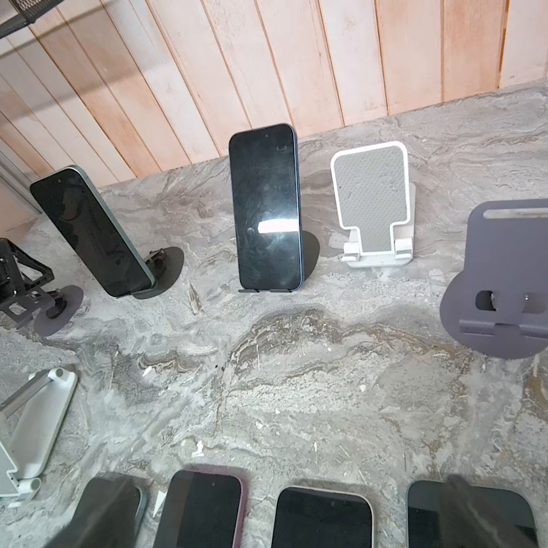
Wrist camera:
**By how much, and which way, is the matte slotted purple-grey stand at (501, 307) off to the side of the gripper? Answer in a sentence.**
The lateral offset of the matte slotted purple-grey stand at (501, 307) from the gripper fingertips is 14.9 centimetres to the right.

**By how much, and which way, is the white stand at (9, 462) off to the side of the gripper? Answer in a sentence.**
The lateral offset of the white stand at (9, 462) from the gripper fingertips is 26.2 centimetres to the left.

**By how much, and which way, is the dark phone at (199, 529) off to the side of the gripper? Answer in a sentence.**
The lateral offset of the dark phone at (199, 529) from the gripper fingertips is 6.3 centimetres to the left.

**How far does the hand have to reach forward to get level with the dark phone at (199, 529)? Answer in a sentence.**
The approach depth from the fingertips to the dark phone at (199, 529) is about 9.8 centimetres.

